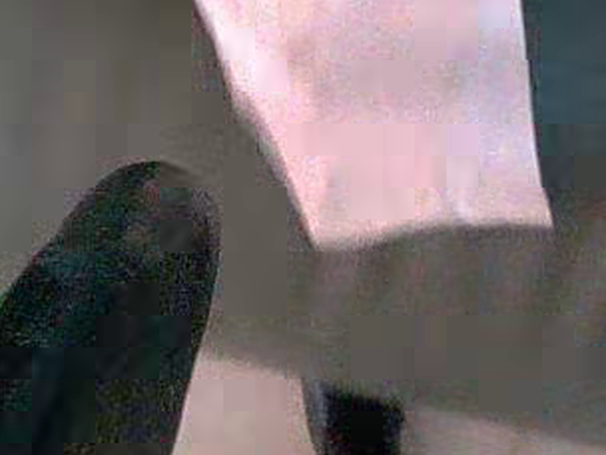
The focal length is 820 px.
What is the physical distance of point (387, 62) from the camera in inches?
5.11

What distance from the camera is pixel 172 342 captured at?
0.286ft

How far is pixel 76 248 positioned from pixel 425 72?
0.230ft

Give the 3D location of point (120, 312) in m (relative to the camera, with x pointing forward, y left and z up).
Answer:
(0.075, 0.016, -0.007)

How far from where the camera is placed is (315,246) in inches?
6.23

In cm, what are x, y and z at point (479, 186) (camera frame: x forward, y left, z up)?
(13.7, -3.1, 0.7)

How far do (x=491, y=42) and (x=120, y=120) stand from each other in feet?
0.237

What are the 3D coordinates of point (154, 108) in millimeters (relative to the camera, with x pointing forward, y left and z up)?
(155, 27, 22)

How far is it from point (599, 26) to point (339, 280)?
6.9cm

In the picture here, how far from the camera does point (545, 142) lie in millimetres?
143

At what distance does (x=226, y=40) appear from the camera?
133 mm

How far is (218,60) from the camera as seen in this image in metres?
0.150

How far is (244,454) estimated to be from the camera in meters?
0.630

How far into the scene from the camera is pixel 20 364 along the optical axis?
67 millimetres

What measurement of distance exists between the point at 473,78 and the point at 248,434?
534 millimetres

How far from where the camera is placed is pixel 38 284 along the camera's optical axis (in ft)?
0.248
